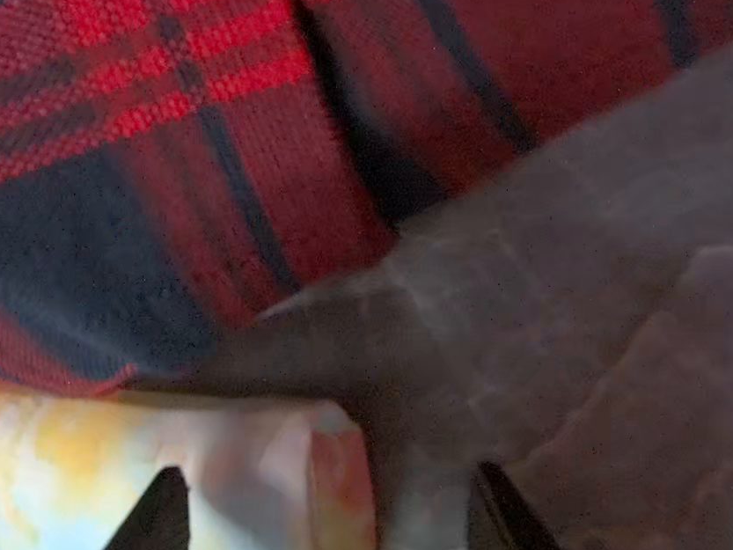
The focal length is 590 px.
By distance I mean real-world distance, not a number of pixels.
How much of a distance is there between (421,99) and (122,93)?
3.5 centimetres

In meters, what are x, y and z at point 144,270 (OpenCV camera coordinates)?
(-0.030, -0.001, 0.078)

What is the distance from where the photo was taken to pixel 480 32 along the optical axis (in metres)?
0.061

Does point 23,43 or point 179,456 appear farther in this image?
point 179,456

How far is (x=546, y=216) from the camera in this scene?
0.346 ft

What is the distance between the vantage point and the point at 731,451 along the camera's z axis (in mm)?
97

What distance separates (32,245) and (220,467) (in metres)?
0.057

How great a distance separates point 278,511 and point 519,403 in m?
0.044

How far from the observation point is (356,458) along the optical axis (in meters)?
0.114

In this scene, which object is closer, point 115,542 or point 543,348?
point 115,542

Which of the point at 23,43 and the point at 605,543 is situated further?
the point at 605,543

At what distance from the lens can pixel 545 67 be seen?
6.5 centimetres

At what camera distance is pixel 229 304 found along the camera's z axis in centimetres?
8.7

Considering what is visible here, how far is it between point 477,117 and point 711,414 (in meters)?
0.059

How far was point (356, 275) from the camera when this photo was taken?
4.66 inches

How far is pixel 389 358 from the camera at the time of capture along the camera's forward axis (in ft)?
0.382

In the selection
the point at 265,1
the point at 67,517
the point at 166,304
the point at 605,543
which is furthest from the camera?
the point at 67,517

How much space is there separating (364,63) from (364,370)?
0.216 feet

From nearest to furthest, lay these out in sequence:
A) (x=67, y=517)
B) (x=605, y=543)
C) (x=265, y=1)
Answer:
1. (x=265, y=1)
2. (x=605, y=543)
3. (x=67, y=517)

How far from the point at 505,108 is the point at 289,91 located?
26 millimetres

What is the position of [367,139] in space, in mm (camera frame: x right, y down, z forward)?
(0, -16, 71)

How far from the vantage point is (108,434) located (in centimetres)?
12.5

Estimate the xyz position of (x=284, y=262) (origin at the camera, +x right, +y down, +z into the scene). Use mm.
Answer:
(-12, -2, 84)
